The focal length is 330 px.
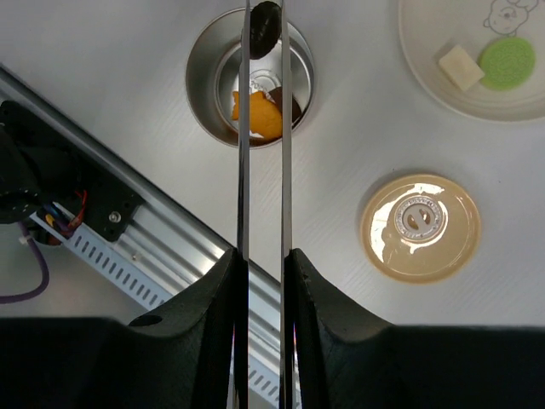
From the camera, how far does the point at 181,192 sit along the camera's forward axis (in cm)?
38.1

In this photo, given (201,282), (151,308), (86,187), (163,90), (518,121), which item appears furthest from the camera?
(151,308)

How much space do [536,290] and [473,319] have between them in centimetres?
6.7

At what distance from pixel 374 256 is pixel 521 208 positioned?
5.85 inches

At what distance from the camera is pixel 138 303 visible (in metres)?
0.422

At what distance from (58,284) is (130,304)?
10.5cm

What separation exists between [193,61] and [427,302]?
0.337 metres

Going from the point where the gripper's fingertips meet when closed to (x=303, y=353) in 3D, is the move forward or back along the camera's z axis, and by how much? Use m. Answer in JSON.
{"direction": "back", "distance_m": 0.056}

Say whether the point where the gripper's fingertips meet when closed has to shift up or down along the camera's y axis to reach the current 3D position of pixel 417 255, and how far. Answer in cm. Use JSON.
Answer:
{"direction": "down", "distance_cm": 2.9}

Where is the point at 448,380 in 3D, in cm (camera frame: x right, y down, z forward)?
(1.7, 1.6, 3.1)

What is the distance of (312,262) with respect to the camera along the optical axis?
371 millimetres

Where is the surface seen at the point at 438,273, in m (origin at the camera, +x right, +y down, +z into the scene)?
(0.171, 0.068, 0.341)

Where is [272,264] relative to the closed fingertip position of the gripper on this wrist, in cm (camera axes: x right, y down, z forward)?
(0.4, 4.5, 23.1)

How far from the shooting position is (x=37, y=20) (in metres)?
0.366

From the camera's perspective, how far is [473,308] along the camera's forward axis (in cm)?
35.1

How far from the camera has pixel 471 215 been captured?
0.322 metres

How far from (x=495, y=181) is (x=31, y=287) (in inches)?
22.56

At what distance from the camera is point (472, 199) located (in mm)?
319

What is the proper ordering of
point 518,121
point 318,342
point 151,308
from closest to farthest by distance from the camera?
point 318,342, point 518,121, point 151,308

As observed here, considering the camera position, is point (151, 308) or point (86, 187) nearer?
point (86, 187)

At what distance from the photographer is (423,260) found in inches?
13.43

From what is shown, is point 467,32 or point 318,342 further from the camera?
point 467,32

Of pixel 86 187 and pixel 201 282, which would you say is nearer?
pixel 201 282

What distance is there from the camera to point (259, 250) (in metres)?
0.379

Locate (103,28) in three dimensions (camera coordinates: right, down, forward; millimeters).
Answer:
(-182, -192, 355)

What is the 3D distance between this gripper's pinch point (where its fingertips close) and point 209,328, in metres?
0.079

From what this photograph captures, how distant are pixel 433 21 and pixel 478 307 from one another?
0.288m
